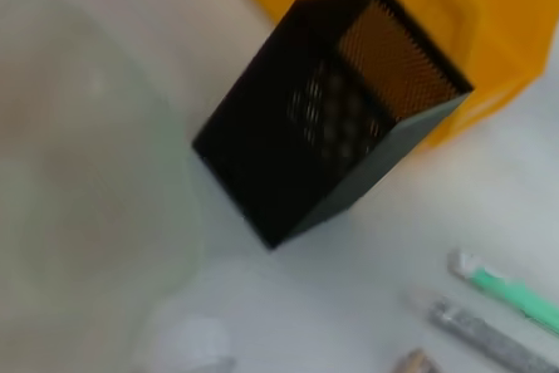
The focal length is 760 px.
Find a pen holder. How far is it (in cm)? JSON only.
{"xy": [336, 129], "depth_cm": 33.4}
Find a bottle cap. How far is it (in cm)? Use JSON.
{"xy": [187, 349], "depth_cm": 28.1}
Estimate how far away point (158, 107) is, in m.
0.33
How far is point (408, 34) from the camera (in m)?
0.38
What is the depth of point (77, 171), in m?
0.33
